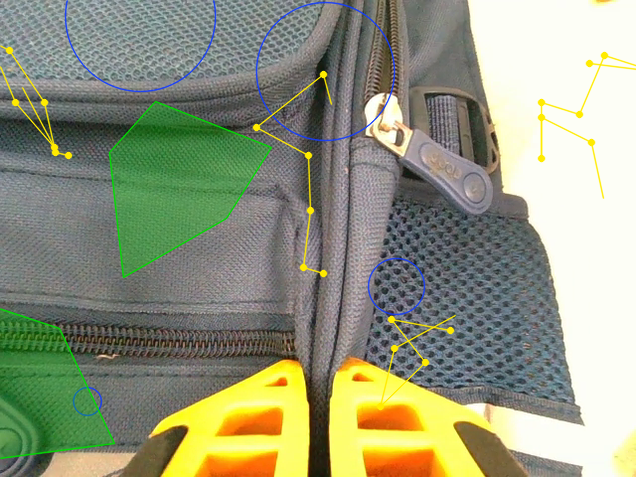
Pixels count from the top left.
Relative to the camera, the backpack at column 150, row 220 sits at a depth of 11.3 cm.
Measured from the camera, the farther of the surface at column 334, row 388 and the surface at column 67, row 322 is the surface at column 67, row 322.
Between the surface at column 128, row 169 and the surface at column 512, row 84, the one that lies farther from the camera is the surface at column 512, row 84.
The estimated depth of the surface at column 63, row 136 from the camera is 11.1 cm.
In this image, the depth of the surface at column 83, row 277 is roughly 10.9 cm.
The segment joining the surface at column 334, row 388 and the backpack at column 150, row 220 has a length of 7.2 cm.
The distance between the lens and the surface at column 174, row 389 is 10.8 cm.
